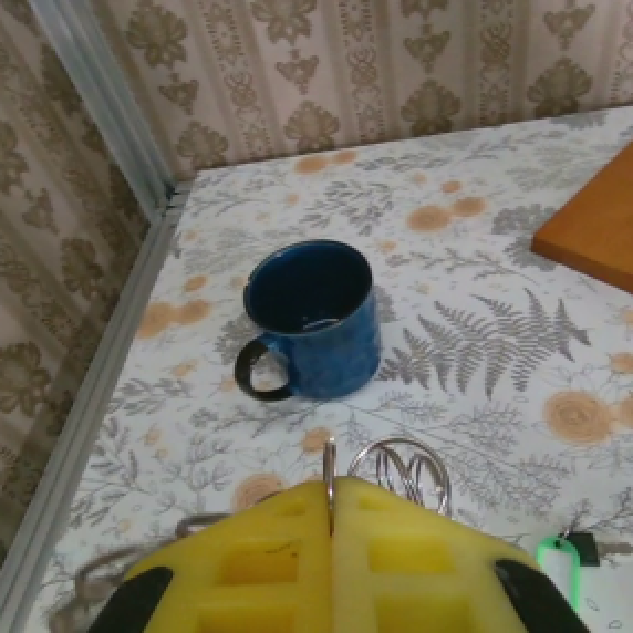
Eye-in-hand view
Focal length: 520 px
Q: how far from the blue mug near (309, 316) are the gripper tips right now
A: 0.310 meters
